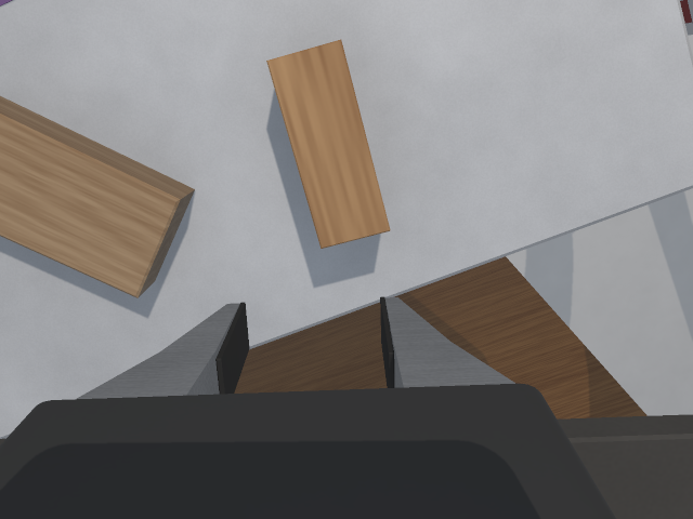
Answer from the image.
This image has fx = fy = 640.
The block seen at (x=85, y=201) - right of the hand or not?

no

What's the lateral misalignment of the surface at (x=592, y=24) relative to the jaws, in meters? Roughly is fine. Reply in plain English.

The off-center distance of the surface at (x=592, y=24) from the gripper centerline is 0.11 m right.

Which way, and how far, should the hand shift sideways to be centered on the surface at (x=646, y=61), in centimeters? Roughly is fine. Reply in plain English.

The sideways correction needed to align the end effector with the surface at (x=646, y=61) is 13 cm right.

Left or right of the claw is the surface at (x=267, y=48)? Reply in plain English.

From the hand's current position, the surface at (x=267, y=48) is to the left.

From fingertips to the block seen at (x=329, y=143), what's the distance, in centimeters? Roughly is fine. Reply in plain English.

Measured from the fingertips, the block seen at (x=329, y=143) is 9 cm away.

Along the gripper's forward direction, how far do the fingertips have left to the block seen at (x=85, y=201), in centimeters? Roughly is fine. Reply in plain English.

In the gripper's forward direction, the gap from the tips to the block seen at (x=85, y=201) measures 10 cm.

